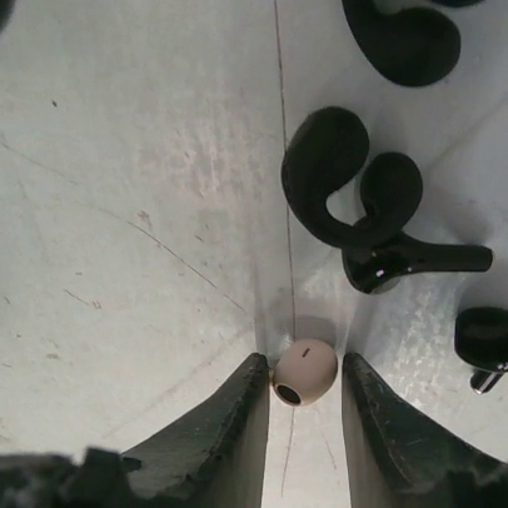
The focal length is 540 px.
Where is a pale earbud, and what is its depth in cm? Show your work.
Location: (307, 368)
Endpoints: (285, 403), (325, 342)
Size in pixels = √((325 - 285)² + (403 - 342)²) = 73 px
Actual size ≈ 2.0 cm
Depth = focal length × actual size / size in pixels = 540 × 2.0 / 73 = 14.8 cm
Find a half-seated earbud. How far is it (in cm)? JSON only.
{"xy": [494, 332], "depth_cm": 12.3}
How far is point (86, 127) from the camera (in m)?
0.108
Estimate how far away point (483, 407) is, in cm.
15.6
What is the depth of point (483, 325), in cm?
12.5
